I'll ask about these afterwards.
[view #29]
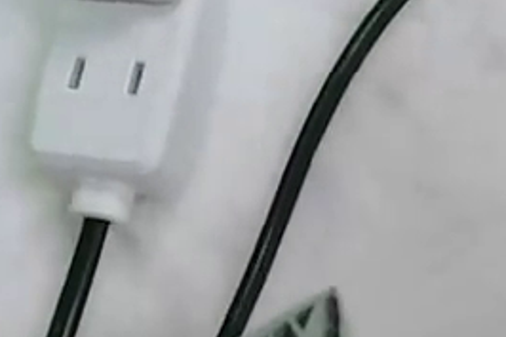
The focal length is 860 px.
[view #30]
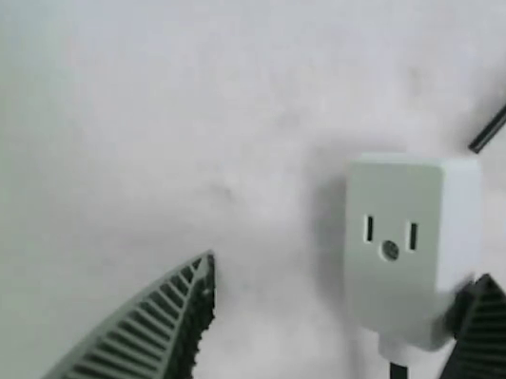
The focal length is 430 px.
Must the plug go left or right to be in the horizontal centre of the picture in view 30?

left

